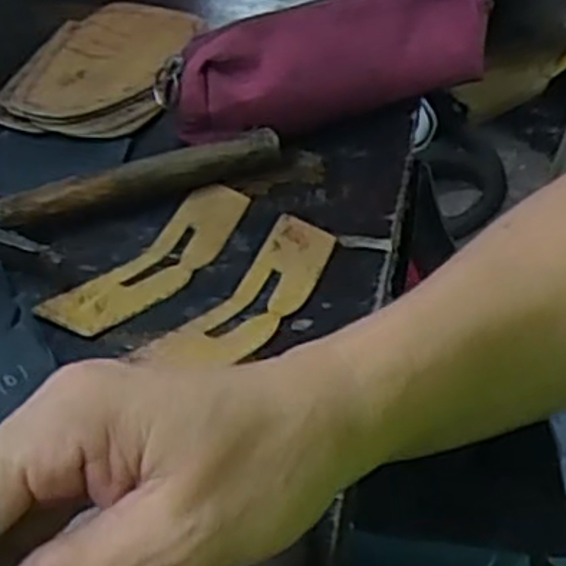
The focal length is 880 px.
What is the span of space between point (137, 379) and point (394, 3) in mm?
394

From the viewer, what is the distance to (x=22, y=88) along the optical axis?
1.909 feet

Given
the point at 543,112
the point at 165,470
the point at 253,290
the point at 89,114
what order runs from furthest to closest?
the point at 543,112
the point at 89,114
the point at 253,290
the point at 165,470

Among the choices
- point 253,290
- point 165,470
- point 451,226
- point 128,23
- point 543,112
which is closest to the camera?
point 165,470

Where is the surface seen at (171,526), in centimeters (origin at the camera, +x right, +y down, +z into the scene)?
(-2.7, 5.9, 21.3)

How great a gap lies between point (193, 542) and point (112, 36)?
19.73 inches

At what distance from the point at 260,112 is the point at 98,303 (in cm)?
16.1

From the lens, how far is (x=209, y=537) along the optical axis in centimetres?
21.6

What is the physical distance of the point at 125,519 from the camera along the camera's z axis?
0.22m

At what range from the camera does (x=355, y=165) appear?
53.0cm

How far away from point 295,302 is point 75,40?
0.32m

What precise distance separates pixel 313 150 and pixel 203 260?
0.392ft

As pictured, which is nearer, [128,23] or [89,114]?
[89,114]

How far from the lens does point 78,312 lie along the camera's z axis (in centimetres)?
43.1

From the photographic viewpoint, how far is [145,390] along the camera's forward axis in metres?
0.23

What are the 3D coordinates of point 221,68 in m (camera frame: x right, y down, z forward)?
(-0.035, -0.124, 0.510)

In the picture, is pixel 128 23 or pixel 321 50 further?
pixel 128 23

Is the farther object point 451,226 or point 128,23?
point 451,226

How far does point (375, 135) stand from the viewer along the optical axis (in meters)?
0.55

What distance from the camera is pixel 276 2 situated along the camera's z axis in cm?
71.4

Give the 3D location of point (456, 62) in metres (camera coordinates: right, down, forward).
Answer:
(0.113, -0.144, 0.581)

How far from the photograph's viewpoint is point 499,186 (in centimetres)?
175.5

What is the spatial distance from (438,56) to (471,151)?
4.180ft
